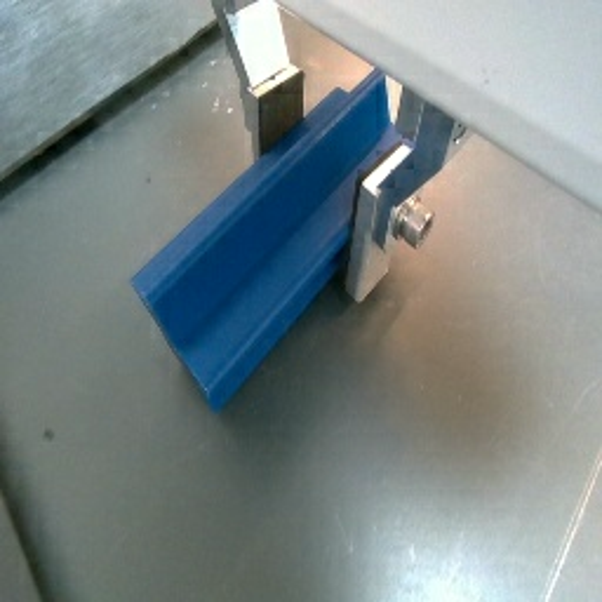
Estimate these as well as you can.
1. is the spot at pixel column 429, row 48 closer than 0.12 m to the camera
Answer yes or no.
Yes.
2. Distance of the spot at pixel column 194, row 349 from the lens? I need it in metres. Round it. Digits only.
0.12
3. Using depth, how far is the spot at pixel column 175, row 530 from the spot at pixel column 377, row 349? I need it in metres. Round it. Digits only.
0.08
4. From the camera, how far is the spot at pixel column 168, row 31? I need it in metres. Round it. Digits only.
0.22
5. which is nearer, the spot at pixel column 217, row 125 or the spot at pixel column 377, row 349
spot at pixel column 377, row 349
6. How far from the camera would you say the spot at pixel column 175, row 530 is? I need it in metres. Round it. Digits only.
0.11
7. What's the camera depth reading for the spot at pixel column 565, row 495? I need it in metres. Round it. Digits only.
0.11
